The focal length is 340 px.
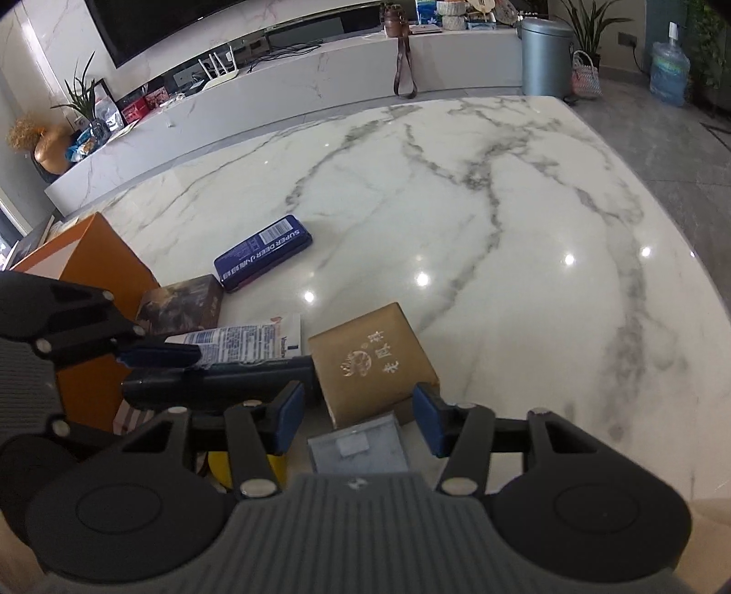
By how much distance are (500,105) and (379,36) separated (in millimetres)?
1288

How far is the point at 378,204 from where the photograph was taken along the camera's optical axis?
1.039ft

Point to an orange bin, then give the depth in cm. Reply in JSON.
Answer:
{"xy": [92, 256], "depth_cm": 22.0}

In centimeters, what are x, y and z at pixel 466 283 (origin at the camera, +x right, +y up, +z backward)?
(7.8, 1.8, -24.5)

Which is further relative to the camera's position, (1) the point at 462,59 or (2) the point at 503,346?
(1) the point at 462,59

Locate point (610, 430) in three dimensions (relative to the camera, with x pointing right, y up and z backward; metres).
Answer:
(0.154, -0.075, -0.160)

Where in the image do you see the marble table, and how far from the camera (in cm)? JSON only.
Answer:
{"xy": [503, 220], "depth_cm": 27.3}

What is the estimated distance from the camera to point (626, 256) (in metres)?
0.224

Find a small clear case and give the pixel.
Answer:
(357, 446)

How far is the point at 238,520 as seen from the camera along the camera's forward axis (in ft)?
0.150

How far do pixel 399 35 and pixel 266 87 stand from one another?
0.665 meters

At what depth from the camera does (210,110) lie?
1402mm

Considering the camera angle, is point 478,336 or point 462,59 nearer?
point 478,336

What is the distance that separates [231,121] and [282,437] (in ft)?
5.915

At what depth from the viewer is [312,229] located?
1.036 feet

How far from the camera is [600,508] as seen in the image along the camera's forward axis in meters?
0.043

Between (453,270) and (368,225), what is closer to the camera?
(453,270)

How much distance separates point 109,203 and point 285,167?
1.398 feet

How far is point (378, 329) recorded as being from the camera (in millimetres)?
187

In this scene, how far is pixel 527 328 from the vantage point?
21.3cm
